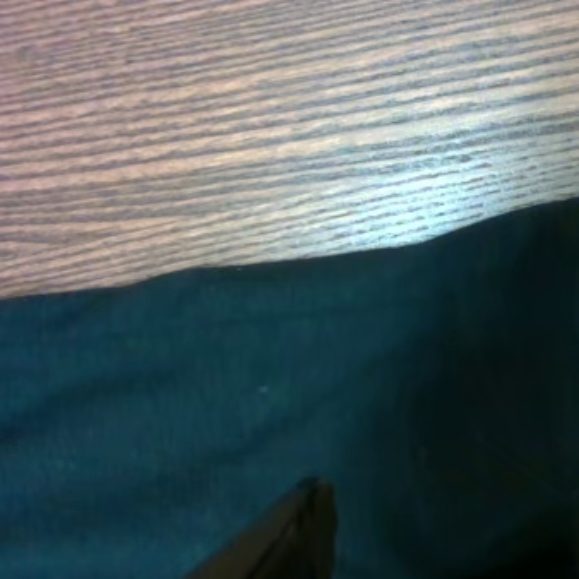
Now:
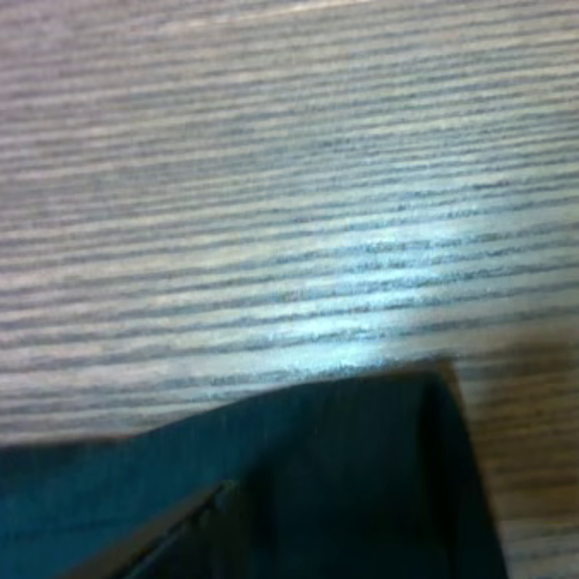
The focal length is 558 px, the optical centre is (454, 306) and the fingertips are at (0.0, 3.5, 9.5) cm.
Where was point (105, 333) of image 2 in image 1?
[292, 118]
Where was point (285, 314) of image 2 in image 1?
[418, 96]
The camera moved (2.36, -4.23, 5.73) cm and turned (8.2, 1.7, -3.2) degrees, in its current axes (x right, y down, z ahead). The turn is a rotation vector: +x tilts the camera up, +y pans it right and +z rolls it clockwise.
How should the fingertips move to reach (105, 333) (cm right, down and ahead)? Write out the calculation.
In image 1: (292, 118)
Lens distortion: small
Corrected for the turn = (292, 118) rotated by (-8.2, -1.7, 3.2) degrees = (289, 193)
Shift in x = 289 - 105 = 184 px
Pixels from centre = 289 - 454 = -165 px
Depth = (focal length * move right - pixels from centre * move ahead) / shift = (558 * 2.36 - (-165) * 5.73) / 184 = (1316.88 - (-945.45)) / 184 = 2262.33 / 184 = 12.3 cm
Right of the camera = (x - centre x) * depth / focal length = (105 - 454) * 12.3 / 558 = -7.7 cm
Down from the camera = (y - centre y) * depth / focal length = (333 - 306) * 12.3 / 558 = 0.6 cm
From the fingertips = (right, down, depth) - fingertips = (-7.7, 0.6, 12.3) - (0.0, 3.5, 9.5) = (-7.7, -2.9, 2.8) cm
If I closed now, would that point be between the fingertips? no
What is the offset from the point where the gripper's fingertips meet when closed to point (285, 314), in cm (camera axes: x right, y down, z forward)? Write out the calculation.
In image 1: (418, 96)
Lens distortion: small
Corrected for the turn = (418, 96) rotated by (-8.2, -1.7, 3.2) degrees = (412, 181)
Shift in y = 181 - 314 = -133 px
Pixels from centre = 181 - 306 = -125 px
Depth = (focal length * move down - pixels from centre * move ahead) / shift = (558 * (-4.23) - (-125) * 5.73) / (-133) = (-2360.34 - (-716.25)) / (-133) = -1644.09 / (-133) = 12.4 cm
Right of the camera = (x - centre x) * depth / focal length = (285 - 454) * 12.4 / 558 = -3.8 cm
Down from the camera = (y - centre y) * depth / focal length = (314 - 306) * 12.4 / 558 = 0.2 cm
From the fingertips = (right, down, depth) - fingertips = (-3.8, 0.2, 12.4) - (0.0, 3.5, 9.5) = (-3.8, -3.3, 2.9) cm
If I closed now, would that point be between the fingertips? no
